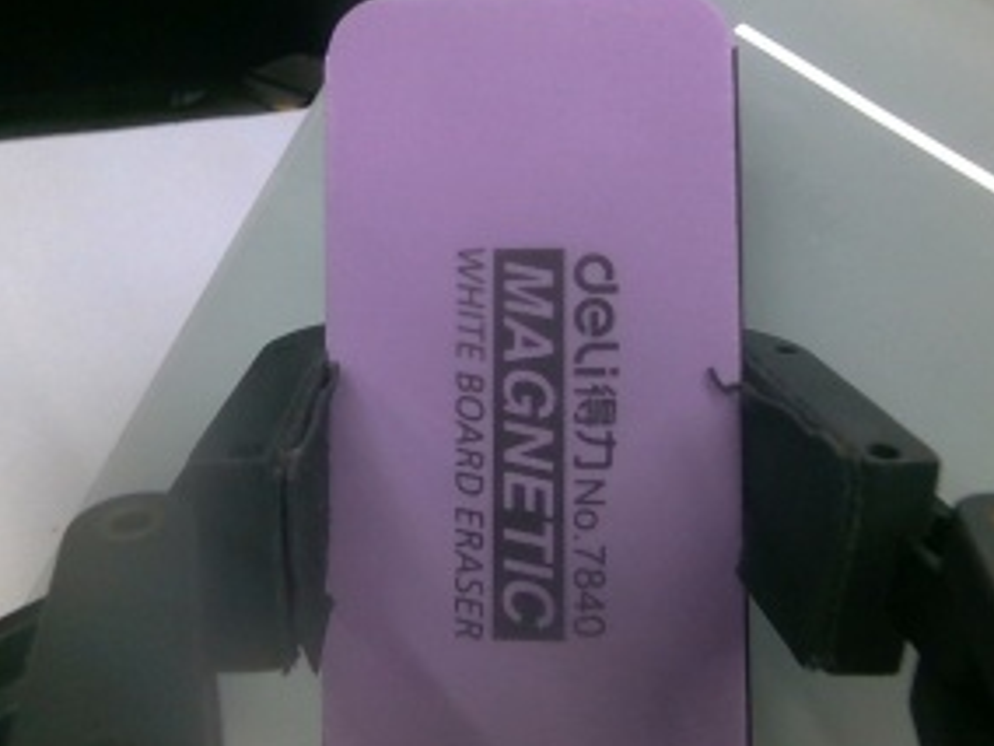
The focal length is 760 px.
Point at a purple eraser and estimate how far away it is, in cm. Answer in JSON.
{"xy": [533, 639], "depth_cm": 8.9}
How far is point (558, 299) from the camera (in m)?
0.09
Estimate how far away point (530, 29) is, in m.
0.09
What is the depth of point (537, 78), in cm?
9.0
